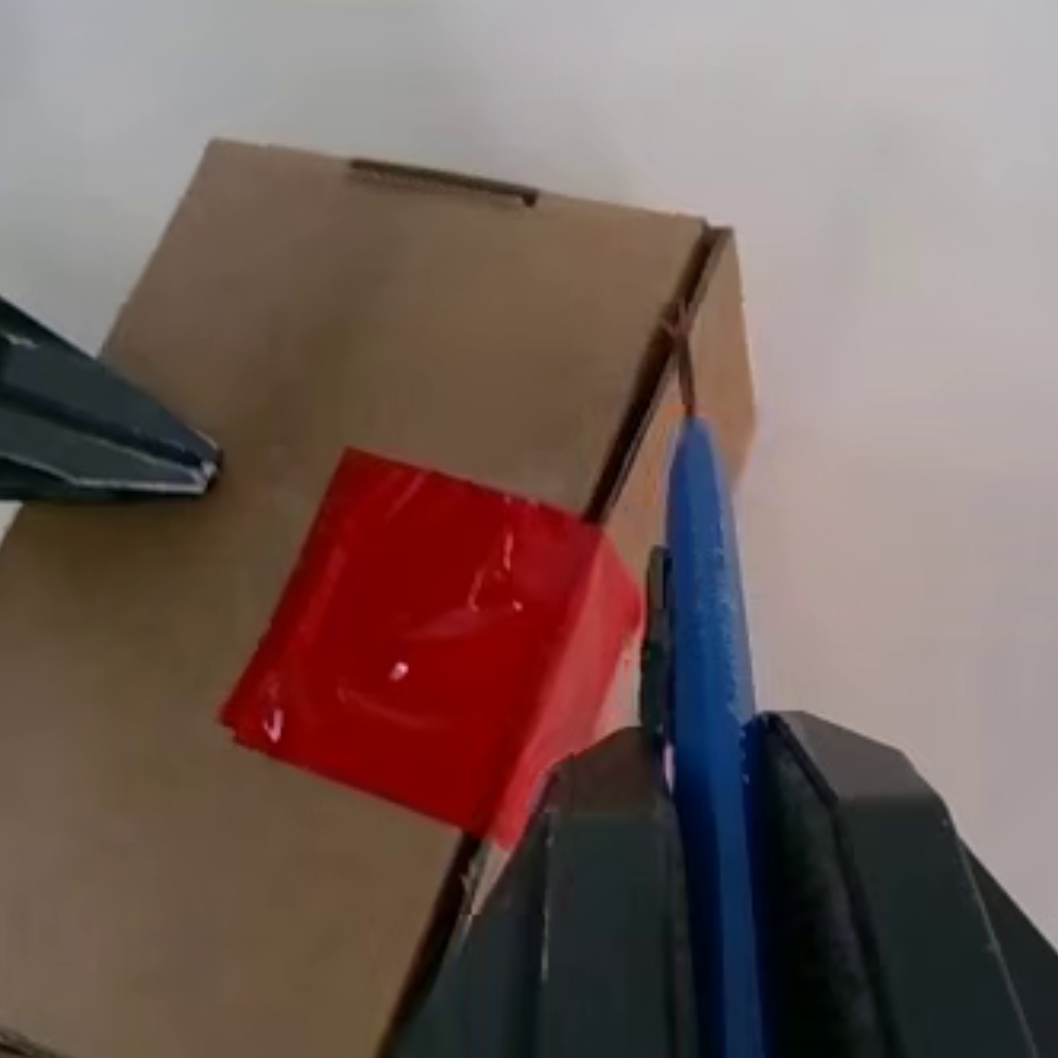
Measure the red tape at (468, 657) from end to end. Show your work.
True size ≈ 4.5 cm
Edge pixels: (290, 577), (598, 716)
Size in pixels = √((598 - 290)² + (716 - 577)²) = 338 px
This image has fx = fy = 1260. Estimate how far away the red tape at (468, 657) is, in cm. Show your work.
Depth = focal length · true size / size in pixels = 1260 · 4.5 / 338 = 16.8 cm
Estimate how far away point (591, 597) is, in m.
0.160
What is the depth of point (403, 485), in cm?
16.8
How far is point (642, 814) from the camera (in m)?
0.073
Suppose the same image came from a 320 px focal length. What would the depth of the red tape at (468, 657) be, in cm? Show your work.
Depth = focal length · true size / size in pixels = 320 · 4.5 / 338 = 4.3 cm
